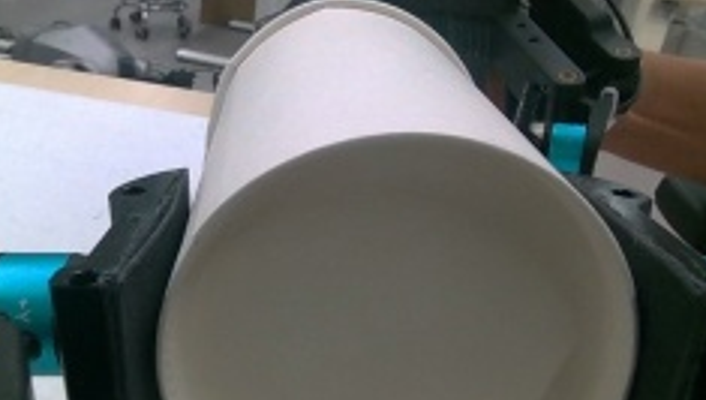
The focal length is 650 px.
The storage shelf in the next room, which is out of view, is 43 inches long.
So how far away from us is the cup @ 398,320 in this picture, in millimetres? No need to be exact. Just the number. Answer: 76
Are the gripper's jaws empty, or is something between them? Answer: Something is between the jaws.
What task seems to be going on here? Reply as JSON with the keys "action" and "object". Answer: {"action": "gripping", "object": "white cup"}
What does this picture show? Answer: A plain white cup sits between two black gripper jaws with teal parts, with a white tabletop and a cluttered room behind.
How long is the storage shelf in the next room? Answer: 43 inches
